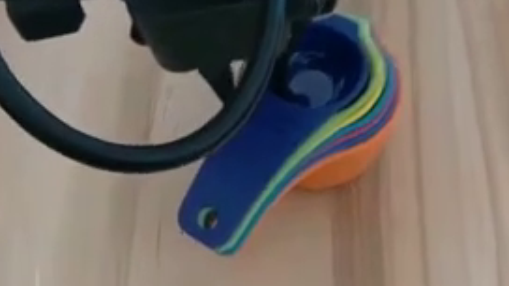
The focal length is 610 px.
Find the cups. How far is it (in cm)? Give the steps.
Location: (335, 98)
Endpoints: (217, 253), (376, 43)
Span in the image = √((376 - 217)² + (253 - 43)²) = 263 px
Physical span ≈ 13.3 cm
Distance from the camera = focal length · physical span / span in the image = 610 · 13.3 / 263 = 30.8 cm
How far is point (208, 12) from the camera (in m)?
0.187
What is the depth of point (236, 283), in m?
0.333
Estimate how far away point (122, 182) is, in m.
0.361
